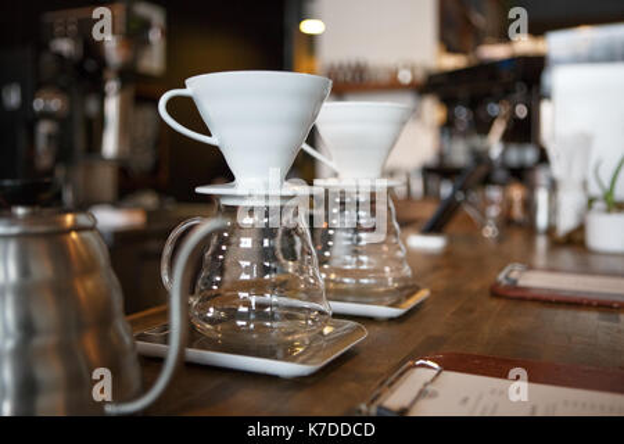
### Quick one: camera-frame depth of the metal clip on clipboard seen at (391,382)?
Roughly 73.8 cm.

